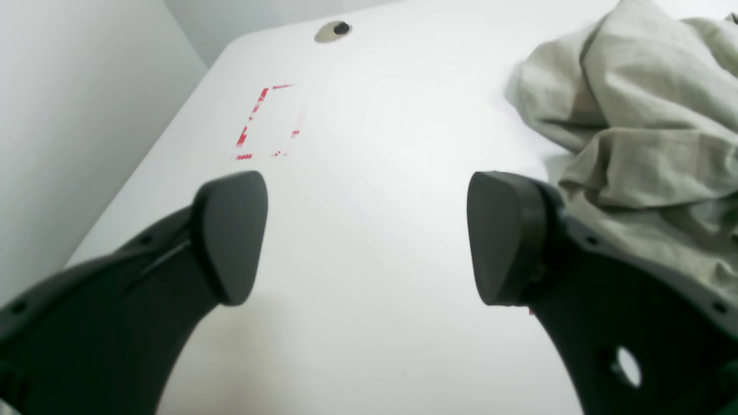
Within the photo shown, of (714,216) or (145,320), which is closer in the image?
(145,320)

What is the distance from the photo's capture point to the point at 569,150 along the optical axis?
0.865ft

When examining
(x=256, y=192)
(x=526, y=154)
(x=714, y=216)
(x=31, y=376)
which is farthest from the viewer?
(x=526, y=154)

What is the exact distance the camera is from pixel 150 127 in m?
0.595

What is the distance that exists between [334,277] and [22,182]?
0.500 meters

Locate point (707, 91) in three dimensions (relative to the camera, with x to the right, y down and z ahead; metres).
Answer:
(0.216, -0.078, 0.199)

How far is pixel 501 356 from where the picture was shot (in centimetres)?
18.6

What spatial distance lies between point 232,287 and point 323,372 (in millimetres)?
149

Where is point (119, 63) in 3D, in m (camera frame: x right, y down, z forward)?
(-0.452, -0.260, 0.546)

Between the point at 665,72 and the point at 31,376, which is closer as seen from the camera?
the point at 31,376

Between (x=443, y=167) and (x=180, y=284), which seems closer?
(x=180, y=284)

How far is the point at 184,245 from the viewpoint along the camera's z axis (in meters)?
0.073

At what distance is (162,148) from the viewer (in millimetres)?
438

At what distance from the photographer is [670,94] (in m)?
0.209

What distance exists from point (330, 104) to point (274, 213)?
7.00 inches

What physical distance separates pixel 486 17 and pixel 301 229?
1.330 ft

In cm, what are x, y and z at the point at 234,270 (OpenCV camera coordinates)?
(-3.9, 1.7, 8.7)

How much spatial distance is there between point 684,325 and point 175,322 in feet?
0.320

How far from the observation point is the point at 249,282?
95mm

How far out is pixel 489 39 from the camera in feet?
1.334

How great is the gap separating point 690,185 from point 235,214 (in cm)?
23.9

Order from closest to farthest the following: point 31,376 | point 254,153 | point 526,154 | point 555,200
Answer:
1. point 31,376
2. point 555,200
3. point 526,154
4. point 254,153

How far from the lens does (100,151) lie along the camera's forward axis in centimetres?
51.4
